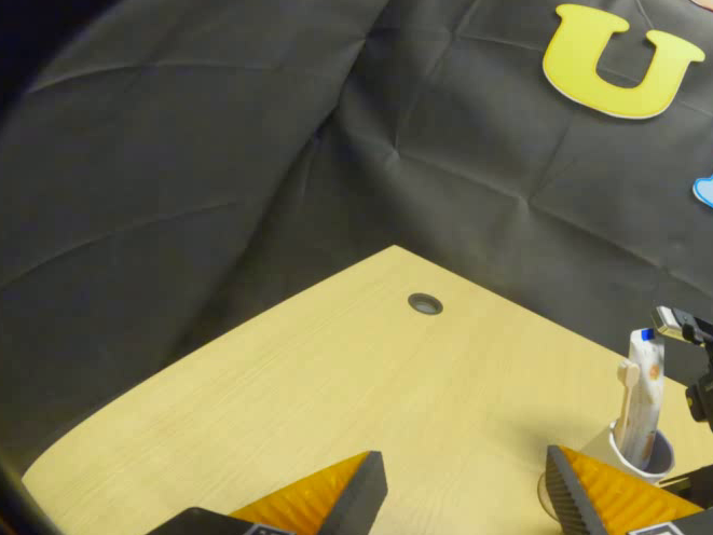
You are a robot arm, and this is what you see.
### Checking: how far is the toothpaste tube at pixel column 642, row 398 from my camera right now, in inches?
7.6

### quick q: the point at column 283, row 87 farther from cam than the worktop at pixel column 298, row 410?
yes

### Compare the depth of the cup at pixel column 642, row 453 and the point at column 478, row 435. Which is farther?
point at column 478, row 435

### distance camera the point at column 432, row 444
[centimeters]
29.7

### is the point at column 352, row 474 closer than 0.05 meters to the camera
no

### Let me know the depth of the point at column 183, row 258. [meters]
0.750

